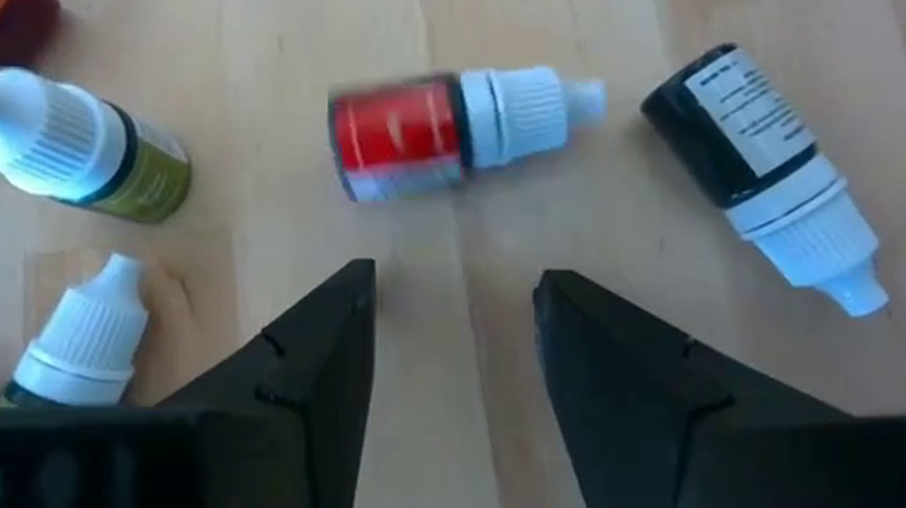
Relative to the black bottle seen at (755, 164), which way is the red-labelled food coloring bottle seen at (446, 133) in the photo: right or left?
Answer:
left
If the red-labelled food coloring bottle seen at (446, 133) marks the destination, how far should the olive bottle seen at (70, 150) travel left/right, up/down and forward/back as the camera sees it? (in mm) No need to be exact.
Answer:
right: 58 mm, then up: 4 mm, then forward: 13 mm
